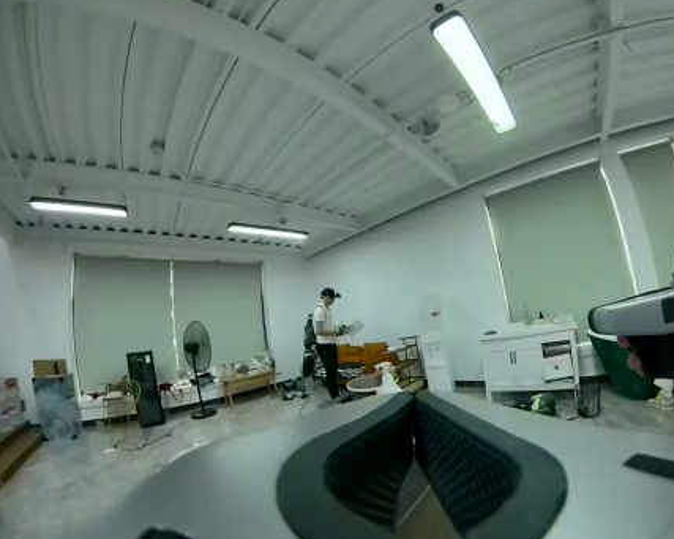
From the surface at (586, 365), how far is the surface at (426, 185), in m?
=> About 2.87 m.
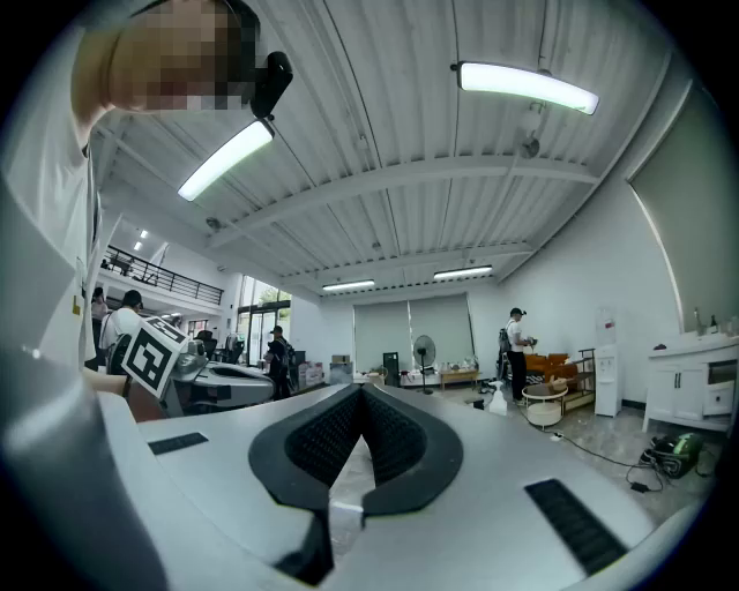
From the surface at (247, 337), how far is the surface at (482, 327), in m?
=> About 7.48 m.
